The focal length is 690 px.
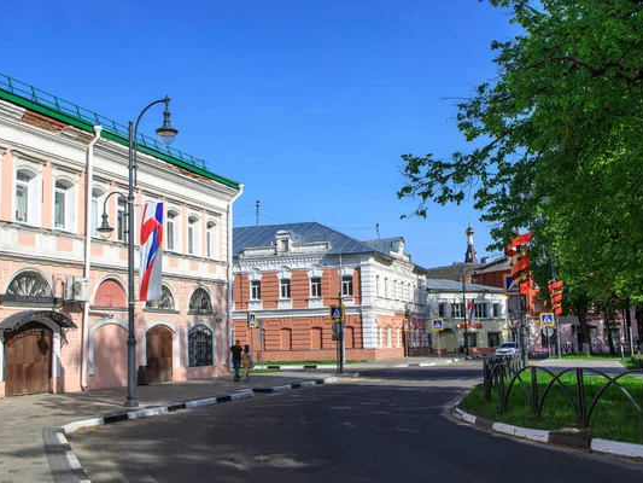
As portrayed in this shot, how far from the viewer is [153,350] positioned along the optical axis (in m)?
26.9

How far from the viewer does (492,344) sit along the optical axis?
75671mm

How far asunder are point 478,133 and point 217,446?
23.7 feet

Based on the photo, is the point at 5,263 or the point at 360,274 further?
the point at 360,274

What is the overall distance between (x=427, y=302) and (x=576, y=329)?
17391 millimetres

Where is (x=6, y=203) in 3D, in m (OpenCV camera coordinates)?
(-9.18, -1.11, 20.44)

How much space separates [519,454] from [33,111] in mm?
17649

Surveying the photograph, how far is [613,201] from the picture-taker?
12621 millimetres

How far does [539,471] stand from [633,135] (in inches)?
212

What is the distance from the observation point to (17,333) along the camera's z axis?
67.6ft

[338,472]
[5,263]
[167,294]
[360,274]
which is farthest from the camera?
[360,274]

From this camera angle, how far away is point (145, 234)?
64.2 feet

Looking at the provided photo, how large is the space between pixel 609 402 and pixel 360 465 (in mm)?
6322

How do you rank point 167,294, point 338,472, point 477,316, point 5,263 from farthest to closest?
point 477,316
point 167,294
point 5,263
point 338,472

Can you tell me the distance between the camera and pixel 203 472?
8.96 m

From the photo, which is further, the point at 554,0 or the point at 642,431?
the point at 554,0

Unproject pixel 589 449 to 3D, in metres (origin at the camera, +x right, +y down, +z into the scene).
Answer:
(3.92, 3.05, 10.07)

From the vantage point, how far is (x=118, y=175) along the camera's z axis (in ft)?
82.6

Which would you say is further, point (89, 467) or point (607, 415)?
point (607, 415)

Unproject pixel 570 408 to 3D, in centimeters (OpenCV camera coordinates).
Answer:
(460, 310, 1276)

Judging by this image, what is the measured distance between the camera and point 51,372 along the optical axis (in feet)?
72.0

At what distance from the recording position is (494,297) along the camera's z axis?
252 ft

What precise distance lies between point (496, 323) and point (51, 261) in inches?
2414
